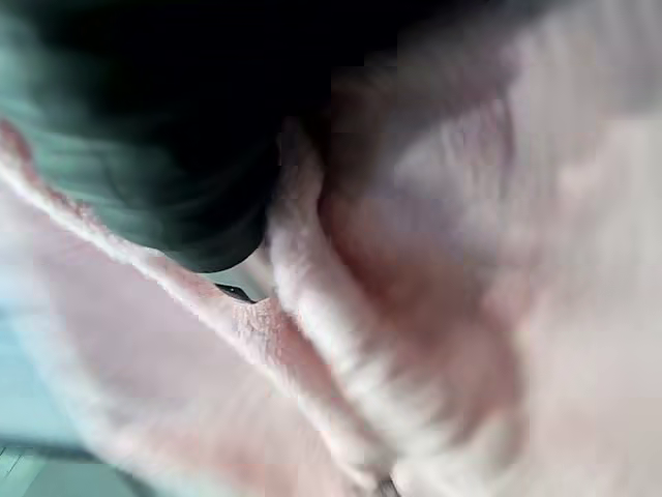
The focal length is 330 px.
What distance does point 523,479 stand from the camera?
0.583ft

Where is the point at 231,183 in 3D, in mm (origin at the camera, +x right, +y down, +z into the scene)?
(-19, -18, 72)

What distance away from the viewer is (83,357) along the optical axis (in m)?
0.200

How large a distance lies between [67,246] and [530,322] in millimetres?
230

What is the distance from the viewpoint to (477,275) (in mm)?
133

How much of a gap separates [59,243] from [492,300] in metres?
0.213

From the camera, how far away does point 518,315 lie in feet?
0.465

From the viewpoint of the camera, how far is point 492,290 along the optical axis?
0.137 metres

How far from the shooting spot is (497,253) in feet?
0.437

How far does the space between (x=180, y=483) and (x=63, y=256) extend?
0.152 m

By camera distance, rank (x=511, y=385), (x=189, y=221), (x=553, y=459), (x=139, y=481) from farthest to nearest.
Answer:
(x=139, y=481)
(x=553, y=459)
(x=511, y=385)
(x=189, y=221)

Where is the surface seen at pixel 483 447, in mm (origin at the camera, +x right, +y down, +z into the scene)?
(73, 80, 142)

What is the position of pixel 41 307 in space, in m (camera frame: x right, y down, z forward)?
(-0.164, 0.026, 0.196)

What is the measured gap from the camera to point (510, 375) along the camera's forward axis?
0.142 meters

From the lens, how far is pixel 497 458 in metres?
0.143

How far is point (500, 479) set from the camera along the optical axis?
0.160 meters

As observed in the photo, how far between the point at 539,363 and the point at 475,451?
0.049 m

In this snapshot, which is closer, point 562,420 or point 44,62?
point 44,62

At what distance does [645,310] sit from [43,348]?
326 millimetres

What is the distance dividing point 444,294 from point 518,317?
1.49 inches

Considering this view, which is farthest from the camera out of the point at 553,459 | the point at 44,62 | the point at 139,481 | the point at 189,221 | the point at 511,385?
the point at 139,481

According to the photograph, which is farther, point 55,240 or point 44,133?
point 55,240

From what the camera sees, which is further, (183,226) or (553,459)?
(553,459)
